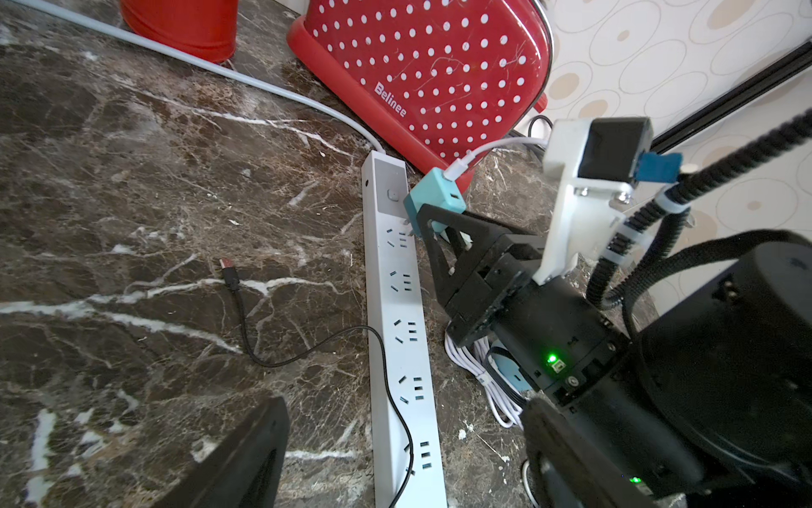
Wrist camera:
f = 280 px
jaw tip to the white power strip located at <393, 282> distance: 16.1 cm
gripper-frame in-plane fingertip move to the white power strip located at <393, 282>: 0.8 cm to the left / 4.8 cm down
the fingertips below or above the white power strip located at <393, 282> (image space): below
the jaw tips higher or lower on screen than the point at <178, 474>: higher
